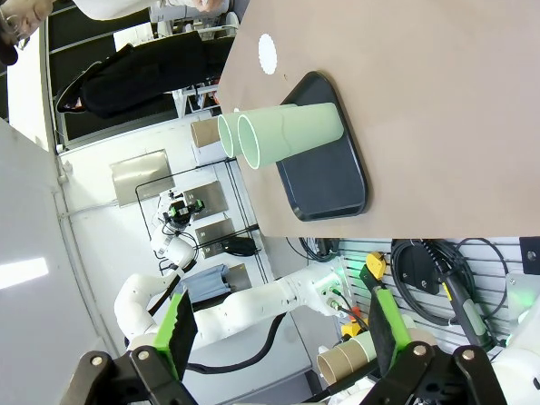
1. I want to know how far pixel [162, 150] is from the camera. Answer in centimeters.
413.1 centimeters
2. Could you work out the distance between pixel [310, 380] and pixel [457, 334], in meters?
4.652 meters
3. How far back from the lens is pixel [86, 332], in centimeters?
303.4 centimeters
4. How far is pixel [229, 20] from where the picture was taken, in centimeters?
298.4 centimeters
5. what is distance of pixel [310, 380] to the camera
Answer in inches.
178.5 inches
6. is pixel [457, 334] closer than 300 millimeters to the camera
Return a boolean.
False
